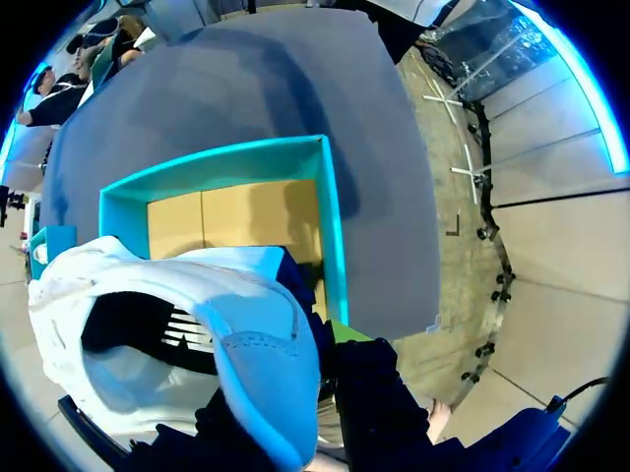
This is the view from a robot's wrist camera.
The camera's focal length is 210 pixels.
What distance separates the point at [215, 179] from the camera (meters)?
about 0.297 meters
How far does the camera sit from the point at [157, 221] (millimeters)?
about 338 millimeters
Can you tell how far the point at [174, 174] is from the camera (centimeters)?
about 23.7 centimeters
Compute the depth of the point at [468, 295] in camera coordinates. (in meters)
about 1.206 meters
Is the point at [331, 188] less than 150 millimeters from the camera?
no
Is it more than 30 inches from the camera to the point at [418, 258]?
no
